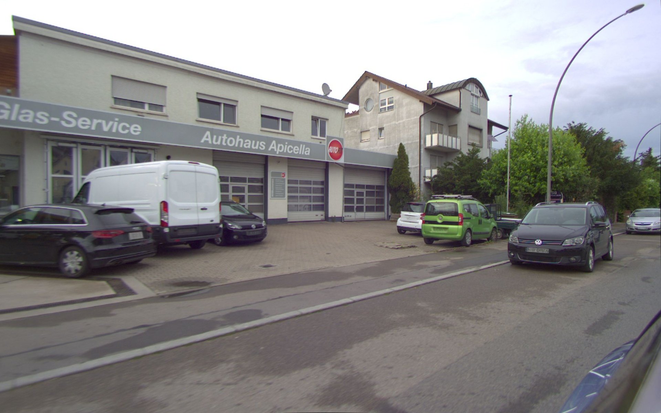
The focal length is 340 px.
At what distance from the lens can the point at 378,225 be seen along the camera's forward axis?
65.1ft

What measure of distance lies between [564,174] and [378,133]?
50.5ft

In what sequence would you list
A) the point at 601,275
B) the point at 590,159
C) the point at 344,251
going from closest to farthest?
the point at 601,275 < the point at 344,251 < the point at 590,159

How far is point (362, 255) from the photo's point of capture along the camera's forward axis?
32.2 feet

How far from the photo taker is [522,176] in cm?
2259

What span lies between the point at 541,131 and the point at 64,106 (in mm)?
25834

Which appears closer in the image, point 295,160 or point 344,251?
point 344,251

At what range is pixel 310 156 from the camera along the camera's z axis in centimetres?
1883

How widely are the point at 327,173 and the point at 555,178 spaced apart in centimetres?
1380

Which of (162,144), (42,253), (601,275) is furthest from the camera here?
(162,144)

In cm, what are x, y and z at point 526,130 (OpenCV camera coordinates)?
(1349, -468, 2297)

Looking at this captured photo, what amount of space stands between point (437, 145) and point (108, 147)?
22469 mm

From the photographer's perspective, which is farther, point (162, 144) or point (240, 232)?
point (162, 144)

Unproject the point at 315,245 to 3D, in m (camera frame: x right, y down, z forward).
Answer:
(-0.35, 1.42, 11.59)

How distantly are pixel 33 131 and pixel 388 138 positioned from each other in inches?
978

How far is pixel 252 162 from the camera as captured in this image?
702 inches

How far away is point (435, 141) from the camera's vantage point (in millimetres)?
27406

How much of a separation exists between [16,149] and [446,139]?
26.3m

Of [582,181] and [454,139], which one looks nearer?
[582,181]

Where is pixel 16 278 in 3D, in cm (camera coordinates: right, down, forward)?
(-593, 140, 654)

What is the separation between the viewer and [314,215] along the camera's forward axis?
2048cm

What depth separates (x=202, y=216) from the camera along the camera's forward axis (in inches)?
376

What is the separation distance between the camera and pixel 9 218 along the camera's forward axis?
23.5ft
